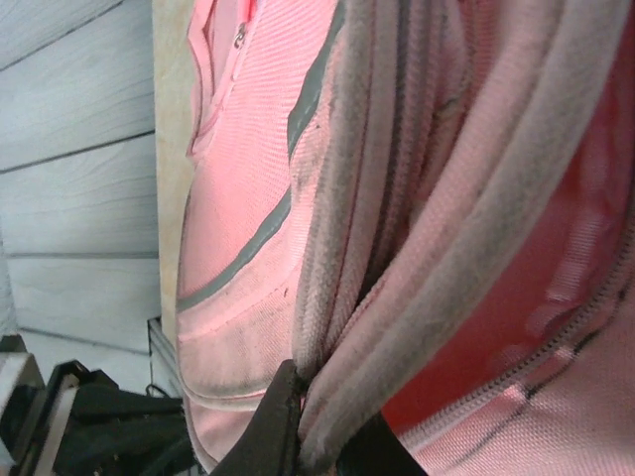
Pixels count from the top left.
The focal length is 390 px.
> Find the depth of point (18, 269). Report lengths in inches.
25.1 inches
> distance from camera to point (28, 113)? Report lengths in inches.
23.8 inches
> Report the point-to-point distance between point (161, 106) and point (28, 113). Report lengths in inches.
8.6 inches
> Estimate depth: point (97, 326). Report lengths in inches.
28.2 inches
> What's the distance from my viewpoint to point (104, 281)? Report lengths in inches.
27.8 inches
